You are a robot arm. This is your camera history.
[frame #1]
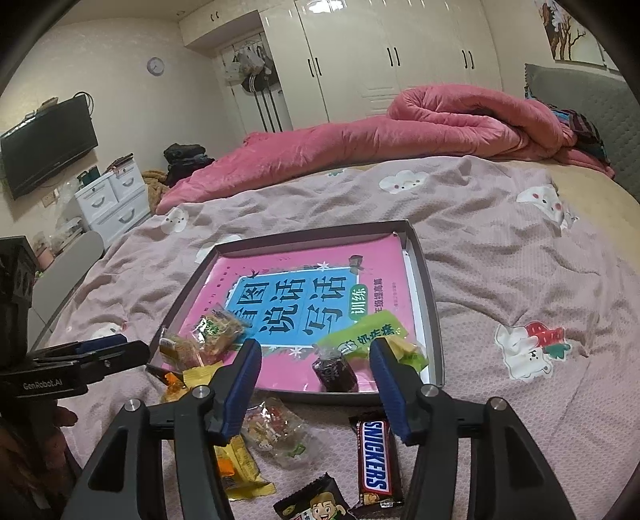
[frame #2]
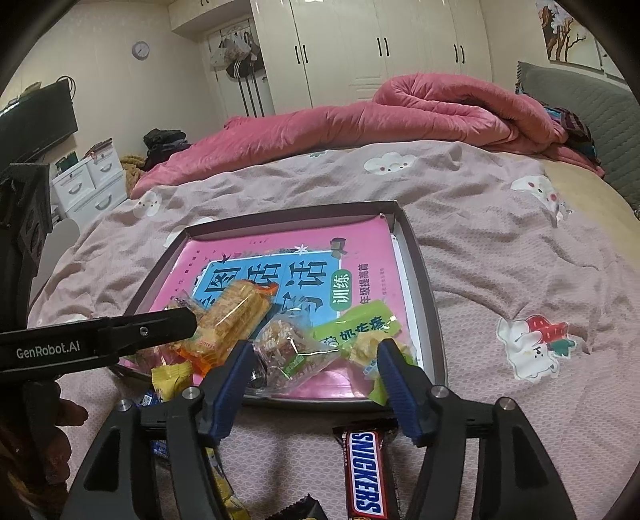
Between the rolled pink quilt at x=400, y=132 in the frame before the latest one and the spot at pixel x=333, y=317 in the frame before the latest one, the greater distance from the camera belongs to the rolled pink quilt at x=400, y=132 in the frame before the latest one.
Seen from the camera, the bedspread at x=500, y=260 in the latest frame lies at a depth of 20.4 centimetres.
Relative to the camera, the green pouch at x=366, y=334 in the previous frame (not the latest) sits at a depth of 21.3 centimetres.
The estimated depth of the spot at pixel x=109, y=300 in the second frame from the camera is 28.2 centimetres.
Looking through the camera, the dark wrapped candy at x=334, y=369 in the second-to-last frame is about 17.0 centimetres away.
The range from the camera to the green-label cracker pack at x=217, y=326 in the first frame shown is 24.0 centimetres.
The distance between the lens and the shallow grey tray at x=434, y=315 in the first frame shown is 19.2 centimetres.
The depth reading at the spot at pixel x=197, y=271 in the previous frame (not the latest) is 33.7 centimetres.
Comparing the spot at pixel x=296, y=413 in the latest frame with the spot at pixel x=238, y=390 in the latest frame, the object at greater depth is the spot at pixel x=296, y=413 in the latest frame.
